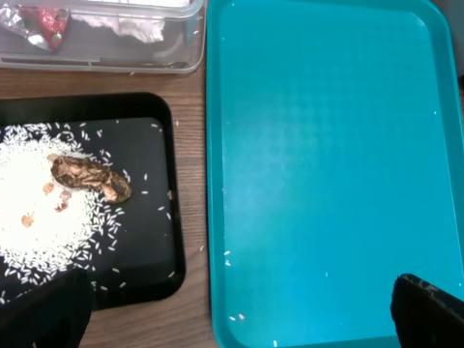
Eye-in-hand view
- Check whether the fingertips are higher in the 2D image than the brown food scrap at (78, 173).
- no
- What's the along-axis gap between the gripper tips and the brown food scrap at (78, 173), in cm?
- 18.2 cm
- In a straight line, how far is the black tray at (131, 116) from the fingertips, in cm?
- 26.6 cm
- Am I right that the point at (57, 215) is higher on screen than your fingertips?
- yes
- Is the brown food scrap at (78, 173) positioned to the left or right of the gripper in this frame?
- left
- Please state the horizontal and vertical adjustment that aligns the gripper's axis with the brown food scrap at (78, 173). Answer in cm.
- left: 14.8 cm, down: 5.0 cm
